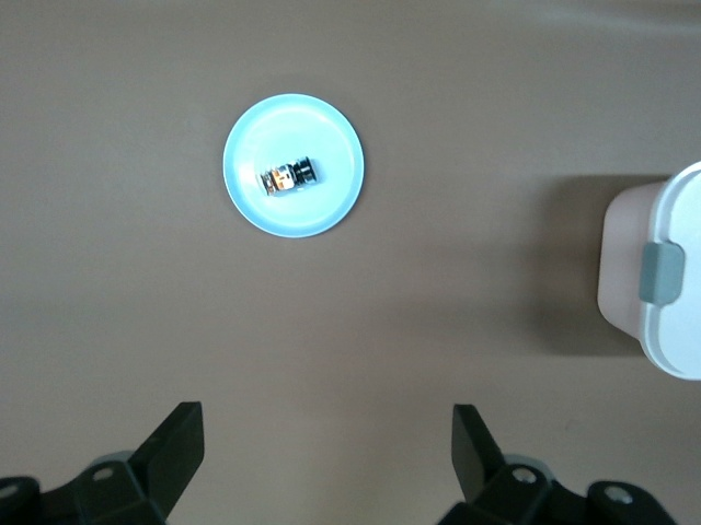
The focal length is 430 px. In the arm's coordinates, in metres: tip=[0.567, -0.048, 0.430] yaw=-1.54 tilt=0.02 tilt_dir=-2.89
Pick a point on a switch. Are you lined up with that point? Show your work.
Switch: pixel (290, 176)
Spot straight below the gripper: (345, 278)
Error right in the image: about -0.068 m
Error up in the image: about 0.138 m
Image right, in the arm's axes = (cos(yaw), sin(yaw)) = (cos(-1.54), sin(-1.54)) = (0.031, -1.000)
Image up, in the arm's axes = (-sin(yaw), cos(yaw)) = (1.000, 0.031)
Move = error right * image right + error up * image up = -0.068 * (0.031, -1.000) + 0.138 * (1.000, 0.031) = (0.136, 0.072) m
New position = tip + move = (0.567, -0.048) + (0.136, 0.072) = (0.703, 0.024) m
Length of the move = sqrt(0.136^2 + 0.072^2) = 0.154 m
Lined up (within 0.02 m)? 0.154 >= 0.02, so no
